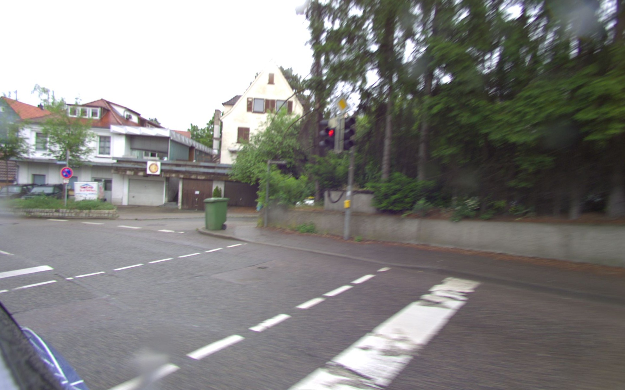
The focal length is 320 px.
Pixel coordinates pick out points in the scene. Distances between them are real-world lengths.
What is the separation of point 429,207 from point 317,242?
324 centimetres

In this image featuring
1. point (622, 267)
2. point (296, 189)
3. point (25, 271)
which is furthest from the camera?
point (296, 189)

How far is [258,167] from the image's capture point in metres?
24.2

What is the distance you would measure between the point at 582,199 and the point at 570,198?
0.81 ft

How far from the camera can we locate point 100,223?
54.7 ft

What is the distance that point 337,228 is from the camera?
963 centimetres

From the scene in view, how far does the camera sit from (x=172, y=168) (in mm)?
27362

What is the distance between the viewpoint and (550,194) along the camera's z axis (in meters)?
6.55

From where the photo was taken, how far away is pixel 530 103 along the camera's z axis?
578cm

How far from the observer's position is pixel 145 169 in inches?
1083

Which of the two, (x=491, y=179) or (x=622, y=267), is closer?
(x=622, y=267)

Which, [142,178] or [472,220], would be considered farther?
[142,178]

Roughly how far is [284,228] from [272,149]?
45.8 ft

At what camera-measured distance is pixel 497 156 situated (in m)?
7.25

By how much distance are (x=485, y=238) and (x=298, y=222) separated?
17.9ft

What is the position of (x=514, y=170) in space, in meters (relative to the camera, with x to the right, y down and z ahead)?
(4.48, -0.50, 7.04)

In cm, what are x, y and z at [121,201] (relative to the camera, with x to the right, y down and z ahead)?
(-1624, 61, 2835)

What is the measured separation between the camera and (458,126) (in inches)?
266

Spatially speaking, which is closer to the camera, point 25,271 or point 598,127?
point 598,127

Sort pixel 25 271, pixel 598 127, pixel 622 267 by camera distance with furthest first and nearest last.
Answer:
pixel 25 271 > pixel 598 127 > pixel 622 267

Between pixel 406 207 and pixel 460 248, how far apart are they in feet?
6.24

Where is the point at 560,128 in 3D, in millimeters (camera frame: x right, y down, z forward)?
(4866, -1219, 6262)

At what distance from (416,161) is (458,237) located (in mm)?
3005
